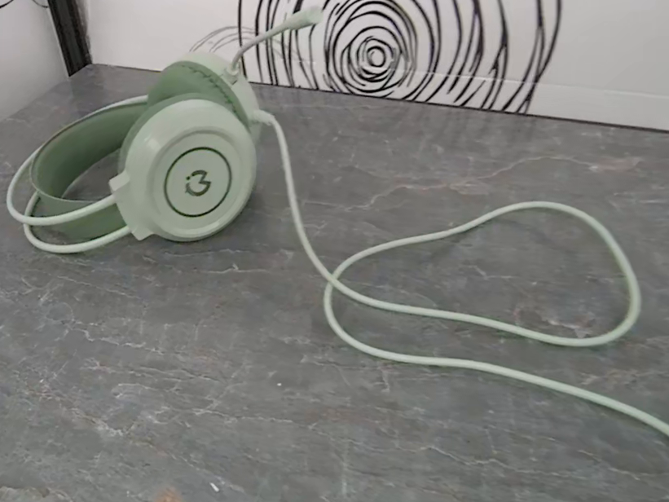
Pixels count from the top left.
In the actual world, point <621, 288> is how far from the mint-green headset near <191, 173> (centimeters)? The distance is about 26.7 centimeters.
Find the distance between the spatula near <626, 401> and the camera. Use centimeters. I can't tell, because I don't see any spatula.
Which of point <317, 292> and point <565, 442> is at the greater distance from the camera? Point <317, 292> is the farther one.
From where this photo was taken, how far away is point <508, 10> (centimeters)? Depth: 56.4 centimeters.
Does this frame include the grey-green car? No
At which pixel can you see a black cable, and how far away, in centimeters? I can't tell, because I don't see any black cable.
